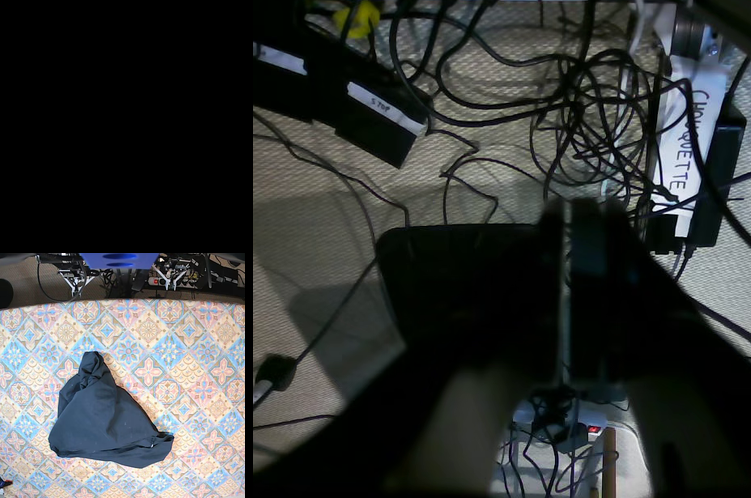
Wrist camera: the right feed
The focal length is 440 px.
Prompt: Tell me the distance between the spot at pixel [280, 208] and the spot at pixel [259, 290].
Options: 9 centimetres | 17 centimetres
Response: 17 centimetres

Prompt: Range to the spot at pixel [313, 249]?
Options: 38 centimetres | 202 centimetres | 116 centimetres | 66 centimetres
Response: 66 centimetres

Prompt: Camera distance of the spot at pixel [280, 208]?
Options: 112 centimetres | 63 centimetres | 199 centimetres | 36 centimetres
Response: 63 centimetres

